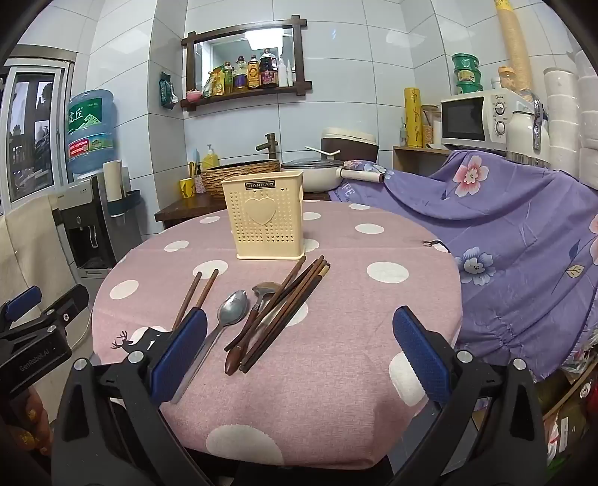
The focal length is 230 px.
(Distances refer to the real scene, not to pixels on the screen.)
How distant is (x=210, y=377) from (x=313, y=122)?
133.8 centimetres

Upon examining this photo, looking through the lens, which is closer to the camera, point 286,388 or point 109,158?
point 286,388

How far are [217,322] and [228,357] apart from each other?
0.255 feet

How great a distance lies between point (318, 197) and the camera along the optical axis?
91.9cm

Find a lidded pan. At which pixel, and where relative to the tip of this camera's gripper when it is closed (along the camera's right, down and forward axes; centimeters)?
(312, 174), offset (5.6, -30.5, 76.9)

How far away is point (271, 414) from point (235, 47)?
5.383ft

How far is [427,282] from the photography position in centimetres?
32.2

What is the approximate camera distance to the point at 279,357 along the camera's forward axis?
8.84 inches

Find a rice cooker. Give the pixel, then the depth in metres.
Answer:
[350,148], 1.054 metres

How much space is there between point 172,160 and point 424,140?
1.413 m

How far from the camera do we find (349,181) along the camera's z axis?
924mm

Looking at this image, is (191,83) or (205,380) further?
(191,83)

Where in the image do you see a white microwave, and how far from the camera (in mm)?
(477, 119), 618 mm

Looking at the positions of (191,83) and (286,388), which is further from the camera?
(191,83)

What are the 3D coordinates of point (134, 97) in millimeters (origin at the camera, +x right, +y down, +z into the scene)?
(-797, -701, 734)

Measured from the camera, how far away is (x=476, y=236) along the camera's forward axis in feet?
1.722

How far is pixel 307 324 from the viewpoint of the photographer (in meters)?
0.270

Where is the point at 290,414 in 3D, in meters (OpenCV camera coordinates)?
(-0.007, 0.152, 0.159)

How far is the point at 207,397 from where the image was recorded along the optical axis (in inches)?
6.82

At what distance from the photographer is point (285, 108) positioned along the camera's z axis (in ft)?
3.881

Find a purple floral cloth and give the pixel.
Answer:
(505, 224)
